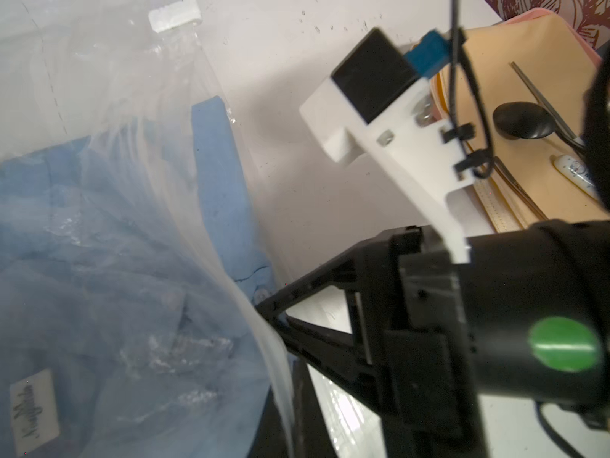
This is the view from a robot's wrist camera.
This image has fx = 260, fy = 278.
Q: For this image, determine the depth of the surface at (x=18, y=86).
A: 18.2 cm
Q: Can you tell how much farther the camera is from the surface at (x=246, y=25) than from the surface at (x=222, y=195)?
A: 7.2 cm
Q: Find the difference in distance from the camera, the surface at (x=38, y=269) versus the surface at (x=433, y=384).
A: 5.1 cm
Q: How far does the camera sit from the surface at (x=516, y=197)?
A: 26.1 cm
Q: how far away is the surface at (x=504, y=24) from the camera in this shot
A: 31.8 cm
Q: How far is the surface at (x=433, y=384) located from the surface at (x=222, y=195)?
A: 15.5 cm
